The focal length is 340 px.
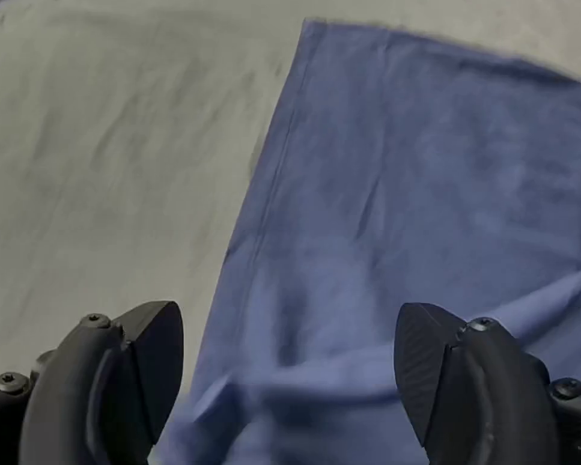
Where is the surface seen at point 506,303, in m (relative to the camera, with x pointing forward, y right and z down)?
(0.192, 0.136, 0.052)

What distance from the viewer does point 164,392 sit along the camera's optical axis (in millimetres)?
100

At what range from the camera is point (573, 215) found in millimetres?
219

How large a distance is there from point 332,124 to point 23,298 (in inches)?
10.78

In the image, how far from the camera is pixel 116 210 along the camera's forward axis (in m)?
0.230

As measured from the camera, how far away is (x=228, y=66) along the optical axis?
313 mm

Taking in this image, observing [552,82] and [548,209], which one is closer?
[548,209]

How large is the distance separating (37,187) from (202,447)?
23.7 cm

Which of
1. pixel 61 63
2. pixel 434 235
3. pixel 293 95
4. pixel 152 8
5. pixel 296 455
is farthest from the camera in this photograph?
pixel 152 8

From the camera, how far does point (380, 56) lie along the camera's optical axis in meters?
0.321

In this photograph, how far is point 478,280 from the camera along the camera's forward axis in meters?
0.201

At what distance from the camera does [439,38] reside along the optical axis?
1.130 feet

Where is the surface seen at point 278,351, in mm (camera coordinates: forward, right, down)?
(183, -6, 65)

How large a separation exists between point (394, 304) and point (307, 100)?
188 mm

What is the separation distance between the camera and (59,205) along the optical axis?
23.2cm

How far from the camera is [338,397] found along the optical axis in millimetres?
167

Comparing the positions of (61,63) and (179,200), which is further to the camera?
(61,63)

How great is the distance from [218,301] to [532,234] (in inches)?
8.75

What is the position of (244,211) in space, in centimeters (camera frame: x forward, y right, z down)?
(23.0, -3.1, -1.4)

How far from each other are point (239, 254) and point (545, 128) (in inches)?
12.23

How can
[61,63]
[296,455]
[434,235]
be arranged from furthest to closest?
[61,63] > [434,235] > [296,455]

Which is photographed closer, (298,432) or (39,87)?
(298,432)

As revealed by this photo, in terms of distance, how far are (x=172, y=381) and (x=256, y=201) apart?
0.483 ft
